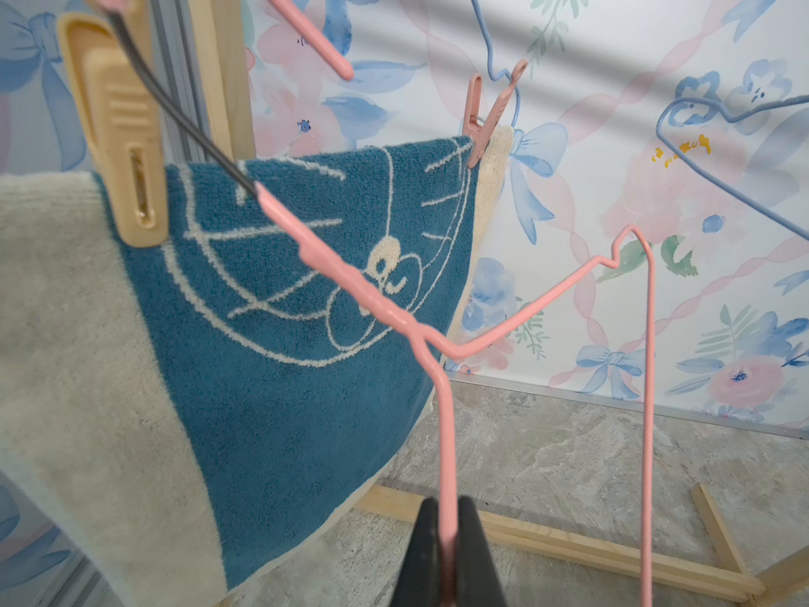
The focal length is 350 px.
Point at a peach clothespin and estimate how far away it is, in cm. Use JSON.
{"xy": [480, 134], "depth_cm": 26.5}
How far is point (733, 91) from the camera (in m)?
0.42
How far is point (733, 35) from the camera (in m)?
0.39
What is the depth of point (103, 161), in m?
0.10
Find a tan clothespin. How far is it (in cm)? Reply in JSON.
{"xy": [116, 106], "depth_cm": 9.1}
